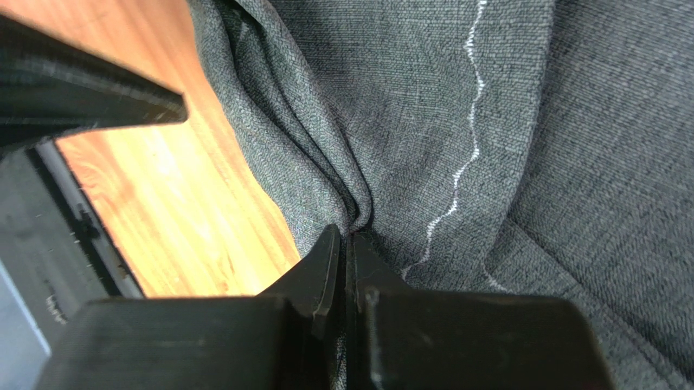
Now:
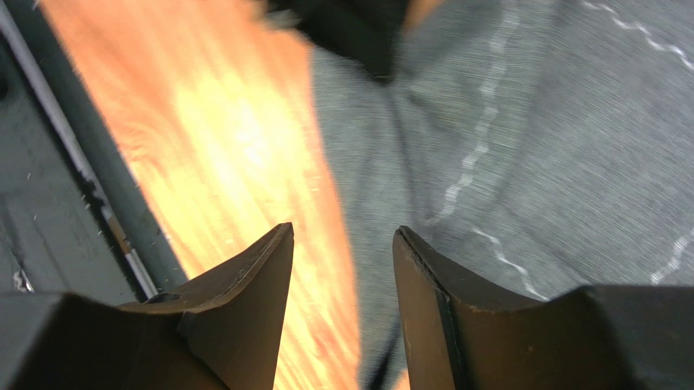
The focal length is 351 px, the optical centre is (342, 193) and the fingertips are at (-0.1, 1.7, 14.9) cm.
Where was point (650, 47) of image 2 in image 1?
out of view
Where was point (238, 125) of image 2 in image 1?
[157, 157]
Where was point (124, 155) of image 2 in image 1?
[87, 194]
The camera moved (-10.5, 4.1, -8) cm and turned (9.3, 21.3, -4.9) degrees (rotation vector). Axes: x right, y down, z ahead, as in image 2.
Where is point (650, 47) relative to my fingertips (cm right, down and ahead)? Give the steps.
In image 1: out of view, so can't triangulate
Estimated depth: about 20.5 cm
Right of the camera: about 18.2 cm
Down from the camera: about -8.6 cm
From the fingertips = (right, down, depth) - fingertips = (18.2, -8.6, 20.5) - (-0.1, 1.7, 14.9) = (18.3, -10.3, 5.6) cm
Between the fingers? no
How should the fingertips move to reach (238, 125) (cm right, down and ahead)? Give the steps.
In image 1: (157, 157)
Lens distortion: small
Without the rotation = (157, 157) rotated by (-9.3, -21.3, 4.9) degrees = (-57, 184)
Parallax in x = -57 - 238 = -295 px
Pixels from centre = -57 - 342 = -399 px
Depth = (focal length * move right - pixels from centre * move ahead) / parallax = (351 * (-10.5) - (-399) * (-8)) / (-295) = (-3685.5 - 3192) / (-295) = -6877.5 / (-295) = 23.3 cm
Right of the camera = (x - centre x) * depth / focal length = (238 - 342) * 23.3 / 351 = -6.9 cm
Down from the camera = (y - centre y) * depth / focal length = (125 - 193) * 23.3 / 351 = -4.5 cm
From the fingertips = (right, down, depth) - fingertips = (-6.9, -4.5, 23.3) - (-0.1, 1.7, 14.9) = (-6.8, -6.2, 8.4) cm
Between the fingers? no
